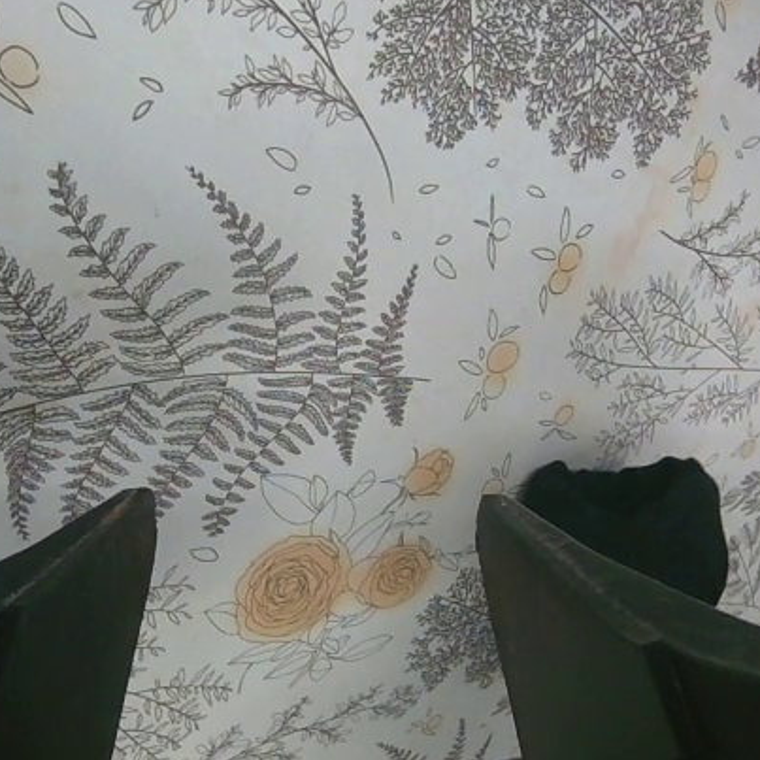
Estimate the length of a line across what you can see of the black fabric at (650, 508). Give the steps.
Physical span ≈ 6.3 cm
Opposite edges: (553, 463), (724, 543)
Span in the image = √((724 - 553)² + (543 - 463)²) = 189 px
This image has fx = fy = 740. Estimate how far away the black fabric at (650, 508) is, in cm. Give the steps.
Depth = focal length · physical span / span in the image = 740 · 6.3 / 189 = 24.7 cm
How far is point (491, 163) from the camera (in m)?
0.20
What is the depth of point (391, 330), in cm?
20.8
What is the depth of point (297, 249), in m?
0.18
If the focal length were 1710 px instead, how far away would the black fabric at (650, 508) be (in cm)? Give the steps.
Depth = focal length · physical span / span in the image = 1710 · 6.3 / 189 = 57.0 cm
